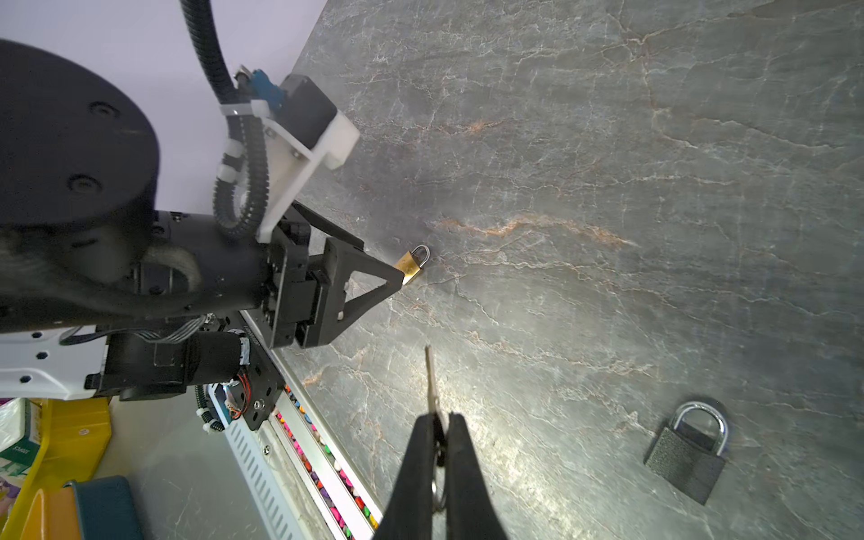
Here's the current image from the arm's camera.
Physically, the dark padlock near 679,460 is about 5 centimeters in length.
